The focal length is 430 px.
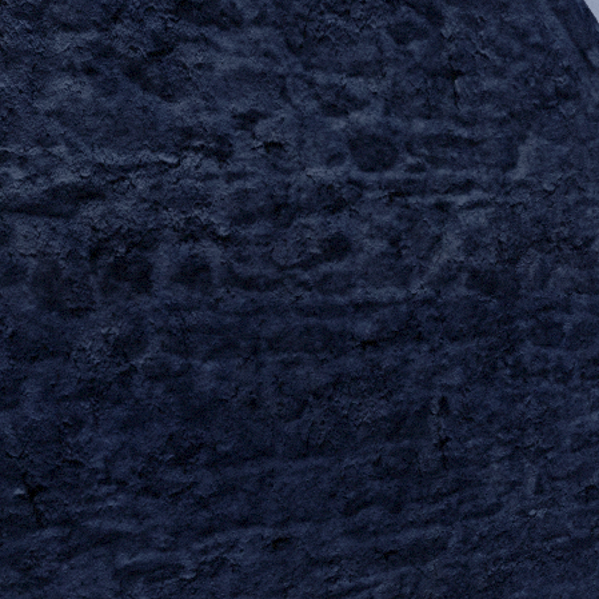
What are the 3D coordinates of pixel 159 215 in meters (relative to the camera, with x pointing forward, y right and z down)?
(1.90, -0.58, -0.34)

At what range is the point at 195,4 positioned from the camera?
1.90m

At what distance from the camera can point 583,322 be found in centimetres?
230

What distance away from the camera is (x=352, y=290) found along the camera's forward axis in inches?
81.0

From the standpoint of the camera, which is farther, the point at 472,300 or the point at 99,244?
the point at 472,300

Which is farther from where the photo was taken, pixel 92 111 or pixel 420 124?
pixel 420 124

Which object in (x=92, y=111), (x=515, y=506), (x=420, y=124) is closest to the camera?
(x=92, y=111)

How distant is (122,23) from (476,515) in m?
2.88

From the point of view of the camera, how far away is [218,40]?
6.28 feet

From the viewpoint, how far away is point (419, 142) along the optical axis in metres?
2.08

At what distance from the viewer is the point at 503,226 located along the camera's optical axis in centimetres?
218

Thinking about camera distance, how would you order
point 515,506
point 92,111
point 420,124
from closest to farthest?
1. point 92,111
2. point 420,124
3. point 515,506

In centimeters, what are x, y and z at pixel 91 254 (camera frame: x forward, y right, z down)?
(187, -84, -17)

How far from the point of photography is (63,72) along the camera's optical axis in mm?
1825

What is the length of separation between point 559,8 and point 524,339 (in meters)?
1.72

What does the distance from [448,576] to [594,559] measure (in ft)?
3.31

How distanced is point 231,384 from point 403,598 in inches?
60.3

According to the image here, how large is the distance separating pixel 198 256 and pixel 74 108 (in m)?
0.71

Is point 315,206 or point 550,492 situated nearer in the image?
point 315,206

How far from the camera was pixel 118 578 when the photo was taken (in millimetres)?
1928

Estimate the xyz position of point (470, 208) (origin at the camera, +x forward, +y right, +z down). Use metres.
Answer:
(2.14, 0.88, -0.46)

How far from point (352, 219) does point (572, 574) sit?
253 cm

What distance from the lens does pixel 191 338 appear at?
1.95 meters
